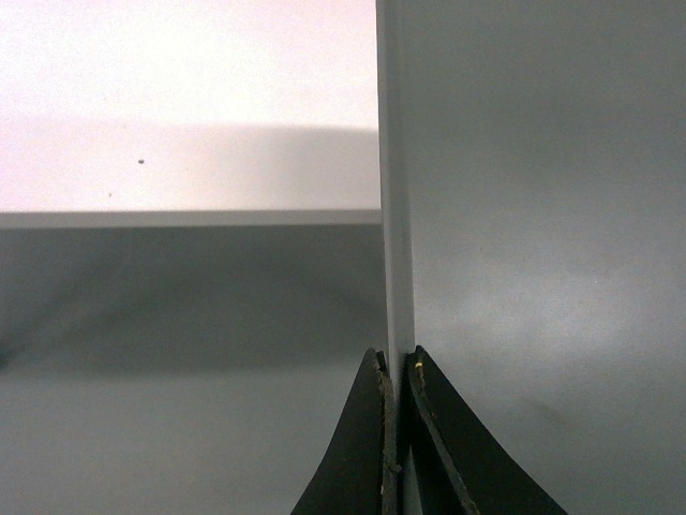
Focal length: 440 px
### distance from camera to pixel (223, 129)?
0.289m

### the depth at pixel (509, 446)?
0.098m

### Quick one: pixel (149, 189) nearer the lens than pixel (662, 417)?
no

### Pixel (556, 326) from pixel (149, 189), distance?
0.241m

